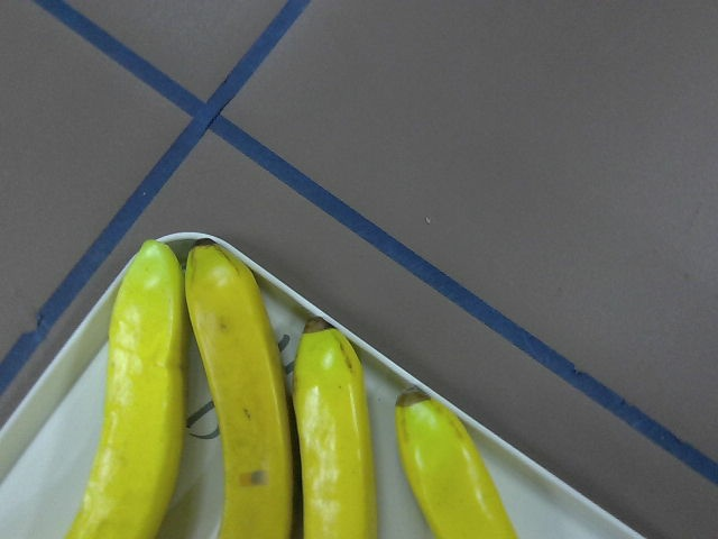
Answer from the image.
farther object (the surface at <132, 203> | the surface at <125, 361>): the surface at <132, 203>
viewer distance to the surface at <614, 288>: 27.7cm
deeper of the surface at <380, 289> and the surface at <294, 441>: the surface at <380, 289>
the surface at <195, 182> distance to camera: 27.1cm
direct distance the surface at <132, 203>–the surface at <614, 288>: 25.5cm
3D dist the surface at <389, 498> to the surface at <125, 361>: 14.0cm
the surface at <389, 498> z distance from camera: 25.6cm
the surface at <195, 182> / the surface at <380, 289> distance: 11.1cm
